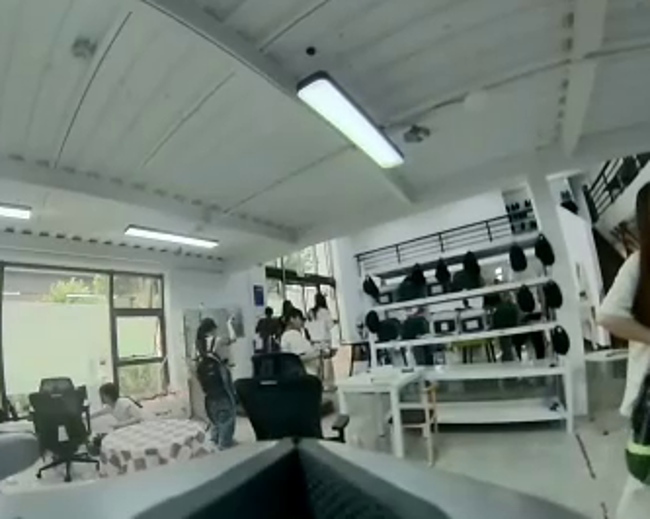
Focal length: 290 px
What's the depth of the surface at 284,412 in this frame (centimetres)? 144.7 cm.
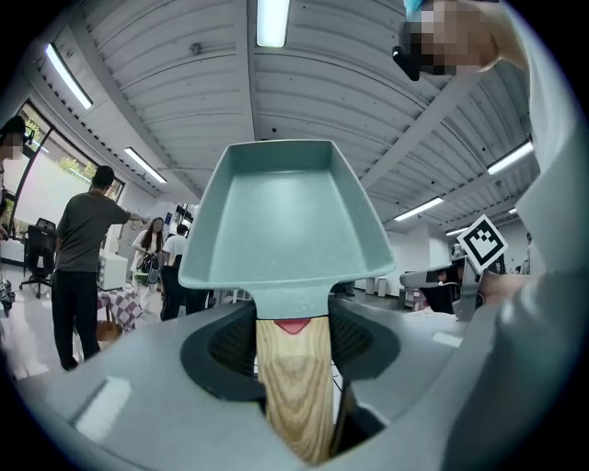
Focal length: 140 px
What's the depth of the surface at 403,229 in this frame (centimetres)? 436.0 cm.
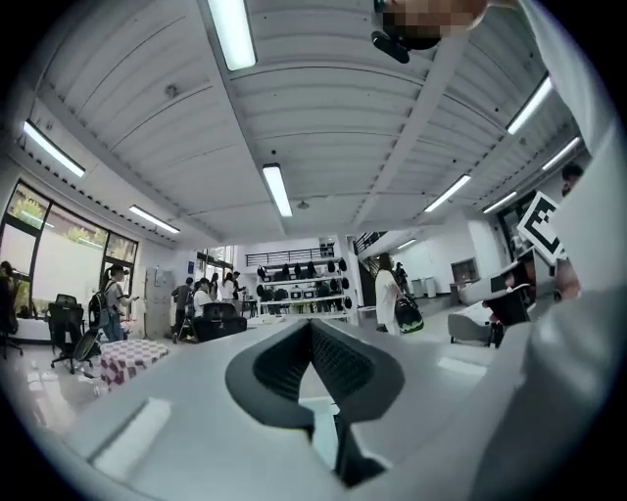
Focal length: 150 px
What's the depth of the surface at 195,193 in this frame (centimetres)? 205.7 cm.
